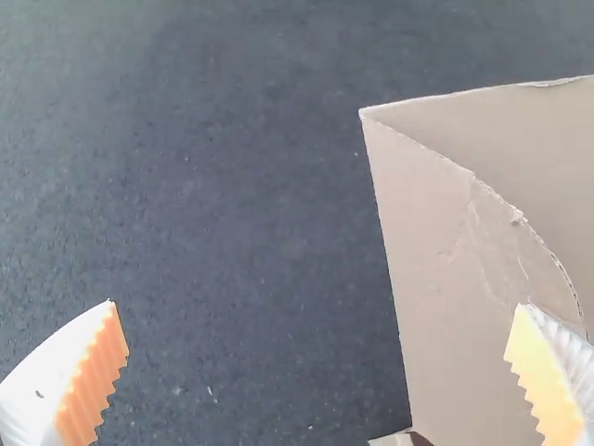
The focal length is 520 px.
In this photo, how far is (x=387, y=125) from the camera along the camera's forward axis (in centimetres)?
17.9

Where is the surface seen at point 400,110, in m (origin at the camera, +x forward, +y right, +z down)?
(0.179, 0.029, -0.044)

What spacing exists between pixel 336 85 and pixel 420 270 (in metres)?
0.241

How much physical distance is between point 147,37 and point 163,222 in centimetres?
19.6

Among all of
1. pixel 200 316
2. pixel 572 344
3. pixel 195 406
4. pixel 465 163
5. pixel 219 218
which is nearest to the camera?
pixel 572 344

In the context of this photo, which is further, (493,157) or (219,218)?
(219,218)

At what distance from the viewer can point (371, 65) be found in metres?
0.401

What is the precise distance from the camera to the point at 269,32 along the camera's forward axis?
41.5 cm

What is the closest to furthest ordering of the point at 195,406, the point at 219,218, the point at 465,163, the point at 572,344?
the point at 572,344 < the point at 465,163 < the point at 195,406 < the point at 219,218

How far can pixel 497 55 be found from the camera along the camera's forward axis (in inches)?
16.52

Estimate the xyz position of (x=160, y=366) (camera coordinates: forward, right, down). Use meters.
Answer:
(0.285, -0.096, 0.080)

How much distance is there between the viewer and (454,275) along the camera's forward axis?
0.184 meters

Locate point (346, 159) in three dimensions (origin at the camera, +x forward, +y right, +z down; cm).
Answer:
(35.7, 1.9, -5.1)

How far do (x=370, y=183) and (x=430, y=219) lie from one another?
16.9 cm

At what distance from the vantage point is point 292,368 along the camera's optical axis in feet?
0.951

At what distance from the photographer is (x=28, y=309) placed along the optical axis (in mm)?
293

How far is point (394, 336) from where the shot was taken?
30.1 cm

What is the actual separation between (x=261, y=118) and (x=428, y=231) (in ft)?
0.724

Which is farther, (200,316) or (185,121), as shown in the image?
(185,121)

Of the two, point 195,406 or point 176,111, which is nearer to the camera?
point 195,406

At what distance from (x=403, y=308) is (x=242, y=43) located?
1.002 feet

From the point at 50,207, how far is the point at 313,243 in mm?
196

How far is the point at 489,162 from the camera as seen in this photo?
18.3 cm
